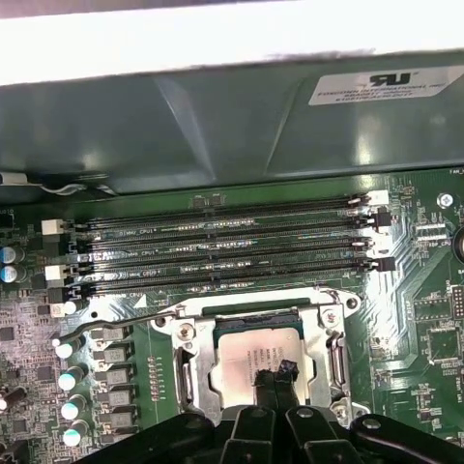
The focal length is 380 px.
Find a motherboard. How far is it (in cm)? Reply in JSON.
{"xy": [84, 308], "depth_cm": 18.8}
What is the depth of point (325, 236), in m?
0.189
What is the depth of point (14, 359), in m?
0.187
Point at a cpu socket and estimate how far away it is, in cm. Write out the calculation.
Pixel: (228, 337)
Edges: (174, 368), (346, 355)
Size in pixels = √((346 − 174)² + (368 − 355)²) = 172 px
Physical size ≈ 8.3 cm
Depth = focal length × physical size / size in pixels = 380 × 8.3 / 172 = 18.3 cm
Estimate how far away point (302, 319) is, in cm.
18.4
